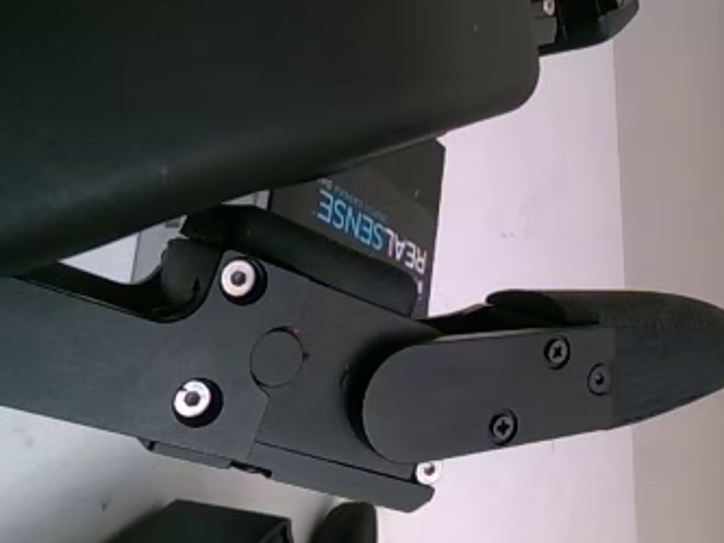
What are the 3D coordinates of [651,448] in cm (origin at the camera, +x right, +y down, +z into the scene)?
(17.5, 10.8, 50.0)

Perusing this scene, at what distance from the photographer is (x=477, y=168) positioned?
1.080 ft

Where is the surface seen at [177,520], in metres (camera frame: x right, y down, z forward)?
(-0.041, 0.056, 0.197)

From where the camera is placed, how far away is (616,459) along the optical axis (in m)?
0.484

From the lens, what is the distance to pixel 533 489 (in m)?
0.384

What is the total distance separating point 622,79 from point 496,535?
0.253m

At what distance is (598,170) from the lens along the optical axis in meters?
0.441

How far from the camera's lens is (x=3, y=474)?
0.553ft

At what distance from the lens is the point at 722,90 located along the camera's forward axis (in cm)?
42.4

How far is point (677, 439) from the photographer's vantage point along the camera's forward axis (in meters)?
0.488

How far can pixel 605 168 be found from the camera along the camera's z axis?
17.73 inches

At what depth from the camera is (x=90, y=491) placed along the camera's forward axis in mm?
186

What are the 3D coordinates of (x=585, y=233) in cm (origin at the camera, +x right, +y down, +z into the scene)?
(11.5, -2.0, 42.8)
